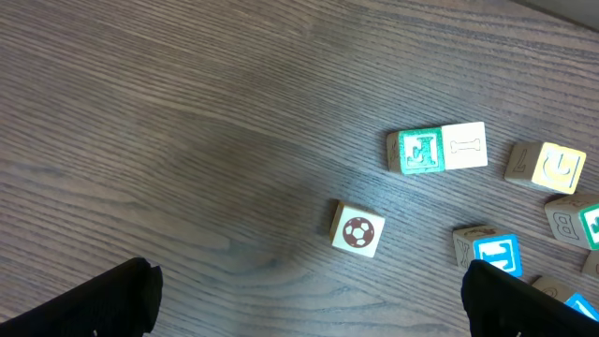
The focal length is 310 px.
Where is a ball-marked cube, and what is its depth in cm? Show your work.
Location: (357, 228)
Edges: (350, 251), (362, 209)
Size in pixels = sqrt((362 - 350)^2 + (251 - 209)^2) = 44 px
Physical size: about 3.0 cm
Distance = focal length * physical size / size in pixels = 310 * 3.0 / 44 = 21.1 cm
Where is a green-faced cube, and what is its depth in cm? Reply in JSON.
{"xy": [573, 212], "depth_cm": 21.3}
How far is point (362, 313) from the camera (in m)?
0.24
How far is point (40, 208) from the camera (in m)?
0.24
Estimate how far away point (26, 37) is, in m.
0.24
